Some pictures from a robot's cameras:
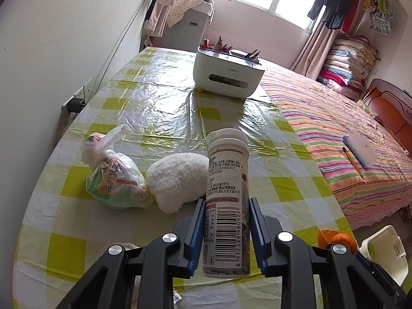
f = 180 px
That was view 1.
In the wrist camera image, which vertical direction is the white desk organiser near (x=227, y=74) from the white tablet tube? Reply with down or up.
Up
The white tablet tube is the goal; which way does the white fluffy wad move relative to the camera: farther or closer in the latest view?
Closer
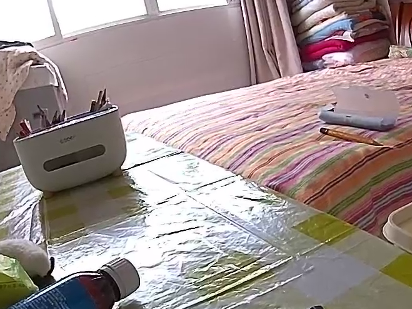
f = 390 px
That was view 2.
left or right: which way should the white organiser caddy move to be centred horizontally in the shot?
Right
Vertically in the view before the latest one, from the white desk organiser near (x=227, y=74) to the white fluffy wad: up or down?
Down
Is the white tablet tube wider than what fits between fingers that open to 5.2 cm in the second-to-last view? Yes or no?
No
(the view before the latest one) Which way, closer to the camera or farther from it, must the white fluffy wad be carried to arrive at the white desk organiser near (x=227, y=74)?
Farther
